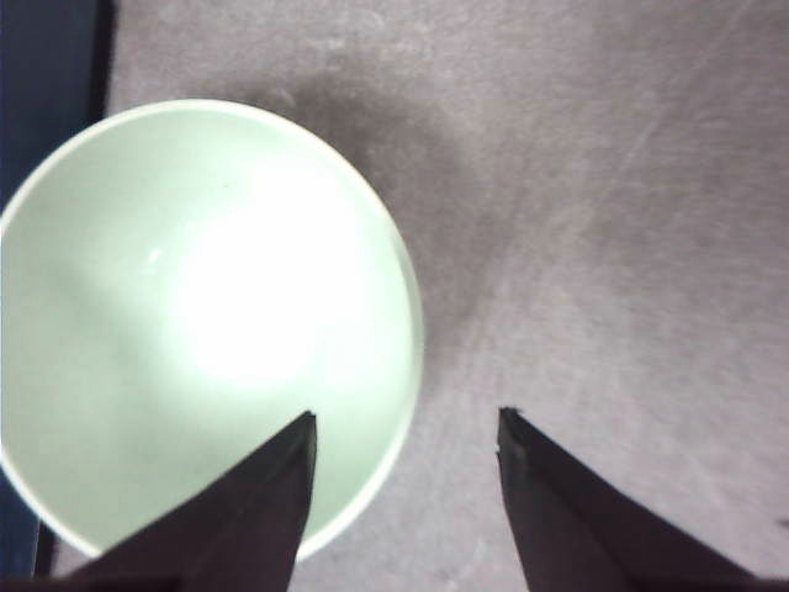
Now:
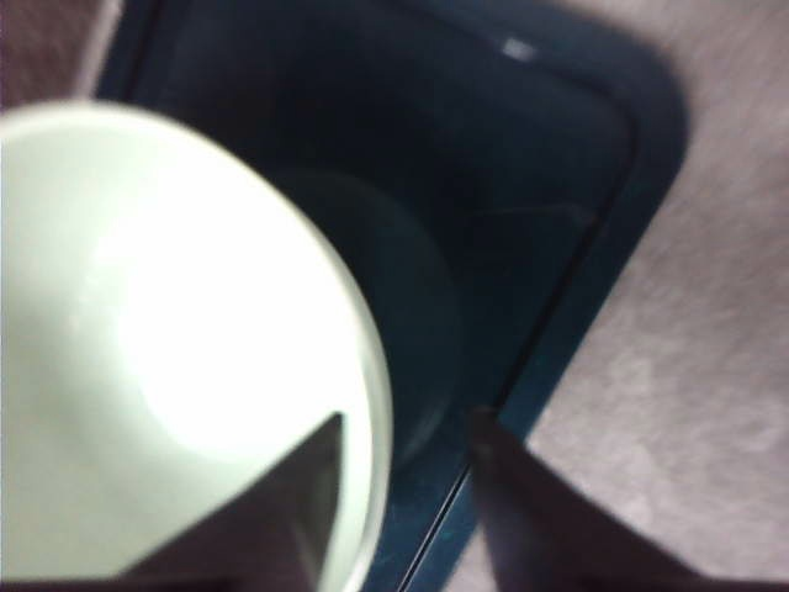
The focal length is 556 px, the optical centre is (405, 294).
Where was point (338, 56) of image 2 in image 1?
out of view
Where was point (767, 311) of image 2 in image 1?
[193, 71]
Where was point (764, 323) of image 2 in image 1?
[195, 79]
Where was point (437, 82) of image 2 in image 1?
out of view
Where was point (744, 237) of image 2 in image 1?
[163, 34]
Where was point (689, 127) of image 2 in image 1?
out of view
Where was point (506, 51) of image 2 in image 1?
out of view
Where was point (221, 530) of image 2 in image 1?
on the gripper
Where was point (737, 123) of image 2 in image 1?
out of view
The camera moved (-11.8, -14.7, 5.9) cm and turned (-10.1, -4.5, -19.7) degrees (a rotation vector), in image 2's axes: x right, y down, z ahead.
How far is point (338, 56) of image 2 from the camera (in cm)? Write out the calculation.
Same point in image 1: out of view, so can't triangulate
Depth by eye ≈ 15.7 cm
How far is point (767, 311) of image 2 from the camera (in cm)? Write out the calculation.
Same point in image 1: (193, 71)
Lens distortion: small
Corrected for the turn = (193, 71) rotated by (10.1, 4.5, 19.7) degrees = (333, -103)
Shift in x = 333 − 767 = -434 px
Pixels from centre = 333 − 405 = -72 px
Depth = (focal length × move right − pixels from centre × move ahead) ÷ shift = (556 × (-11.8) − (-72) × 5.9) ÷ (-434) = (-6560.8 − (-424.8)) ÷ (-434) = -6136 ÷ (-434) = 14.1 cm
